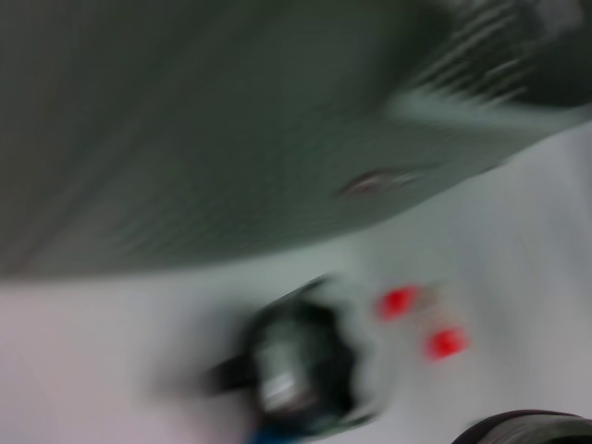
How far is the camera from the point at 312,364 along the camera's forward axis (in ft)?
0.883

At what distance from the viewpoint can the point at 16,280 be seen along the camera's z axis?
0.748 feet

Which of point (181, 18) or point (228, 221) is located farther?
point (228, 221)

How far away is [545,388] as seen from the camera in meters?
0.523

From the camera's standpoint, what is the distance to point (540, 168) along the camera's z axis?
756mm

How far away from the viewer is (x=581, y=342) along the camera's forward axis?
2.035ft

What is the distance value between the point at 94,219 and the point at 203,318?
11.9 cm

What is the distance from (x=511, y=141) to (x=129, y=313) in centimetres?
21.1

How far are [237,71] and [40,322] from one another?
0.163 metres

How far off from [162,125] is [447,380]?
34.7 centimetres

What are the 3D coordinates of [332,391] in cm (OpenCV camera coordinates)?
(2.0, 7.9, 26.9)

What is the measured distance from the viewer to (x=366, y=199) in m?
0.291

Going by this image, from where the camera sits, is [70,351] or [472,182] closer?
[70,351]

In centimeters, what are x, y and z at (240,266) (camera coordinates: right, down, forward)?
(-2.9, 2.4, 32.2)

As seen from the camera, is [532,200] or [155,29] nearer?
[155,29]

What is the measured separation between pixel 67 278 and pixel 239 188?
0.096 metres

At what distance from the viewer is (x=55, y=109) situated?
0.139 m

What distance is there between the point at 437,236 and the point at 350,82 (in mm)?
372

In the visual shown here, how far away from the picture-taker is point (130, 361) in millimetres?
256

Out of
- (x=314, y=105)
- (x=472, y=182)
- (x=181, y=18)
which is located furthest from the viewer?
(x=472, y=182)

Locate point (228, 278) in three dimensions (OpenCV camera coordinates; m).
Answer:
(-0.034, 0.030, 0.313)

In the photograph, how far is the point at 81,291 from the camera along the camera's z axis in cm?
25.2

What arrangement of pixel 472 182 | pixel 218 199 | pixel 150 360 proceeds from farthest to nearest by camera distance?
pixel 472 182
pixel 150 360
pixel 218 199
